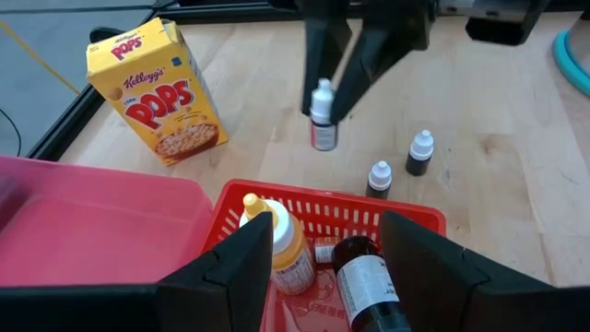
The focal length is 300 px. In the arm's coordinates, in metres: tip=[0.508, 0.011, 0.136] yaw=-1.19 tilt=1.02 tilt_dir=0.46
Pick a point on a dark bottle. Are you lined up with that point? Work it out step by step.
Dark bottle: pixel (369, 280)
Spot straight below the gripper: (336, 308)
Error right in the image ≈ 0.021 m
Error up in the image ≈ 0.004 m
Image right, in the arm's axes = (cos(yaw), sin(yaw)) = (cos(-1.19), sin(-1.19)) = (0.372, -0.928)
Image up, in the arm's axes = (-sin(yaw), cos(yaw)) = (0.928, 0.372)
Move = error right · image right + error up · image up = 0.021 · (0.372, -0.928) + 0.004 · (0.928, 0.372) = (0.012, -0.018) m
Goal = tip + move = (0.508, 0.011) + (0.012, -0.018) = (0.520, -0.007) m
Distance to move = √(0.012² + (-0.018)²) = 0.022 m
Lined up (within 0.02 m)? 0.022 ≥ 0.02, so no
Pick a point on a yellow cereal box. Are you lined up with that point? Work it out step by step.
Yellow cereal box: pixel (158, 92)
Spot straight below the gripper: (336, 308)
Error right in the image ≈ -0.134 m
Error up in the image ≈ 0.153 m
Image right, in the arm's axes = (cos(yaw), sin(yaw)) = (cos(-1.19), sin(-1.19)) = (0.372, -0.928)
Image up, in the arm's axes = (-sin(yaw), cos(yaw)) = (0.928, 0.372)
Move = error right · image right + error up · image up = -0.134 · (0.372, -0.928) + 0.153 · (0.928, 0.372) = (0.092, 0.181) m
Goal = tip + move = (0.508, 0.011) + (0.092, 0.181) = (0.600, 0.192) m
Distance to move = √(0.092² + 0.181²) = 0.203 m
Lined up (within 0.02 m)? 0.203 ≥ 0.02, so no
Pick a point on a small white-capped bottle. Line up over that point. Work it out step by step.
Small white-capped bottle: pixel (323, 121)
Spot straight below the gripper: (336, 308)
Error right in the image ≈ 0.001 m
Error up in the image ≈ 0.089 m
Image right, in the arm's axes = (cos(yaw), sin(yaw)) = (cos(-1.19), sin(-1.19)) = (0.372, -0.928)
Image up, in the arm's axes = (-sin(yaw), cos(yaw)) = (0.928, 0.372)
Move = error right · image right + error up · image up = 0.001 · (0.372, -0.928) + 0.089 · (0.928, 0.372) = (0.083, 0.032) m
Goal = tip + move = (0.508, 0.011) + (0.083, 0.032) = (0.591, 0.043) m
Distance to move = √(0.083² + 0.032²) = 0.089 m
Lined up before moving (within 0.02 m)? 0.089 ≥ 0.02, so no
